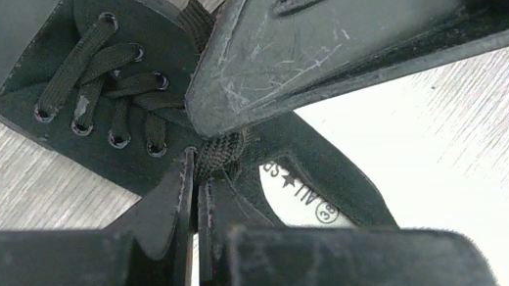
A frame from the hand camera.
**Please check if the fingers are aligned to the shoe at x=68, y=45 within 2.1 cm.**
No.

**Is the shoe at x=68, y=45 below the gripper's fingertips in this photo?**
No.

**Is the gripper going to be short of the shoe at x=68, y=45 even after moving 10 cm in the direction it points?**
No.

